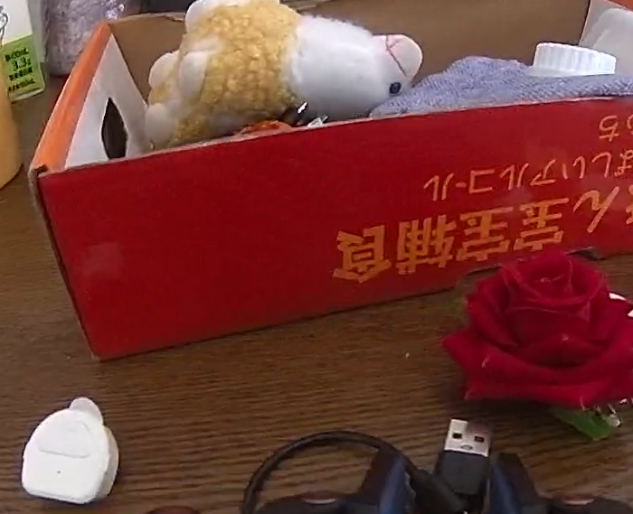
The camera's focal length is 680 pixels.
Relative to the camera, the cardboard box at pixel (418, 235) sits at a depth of 22.1 cm.
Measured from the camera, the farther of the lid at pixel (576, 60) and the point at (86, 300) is the lid at pixel (576, 60).
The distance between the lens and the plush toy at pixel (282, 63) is 28.4 cm.
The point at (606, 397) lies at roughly 16.3 cm from the camera.
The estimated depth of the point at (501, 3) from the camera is 41.3 cm.
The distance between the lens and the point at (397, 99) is 31.0 cm.
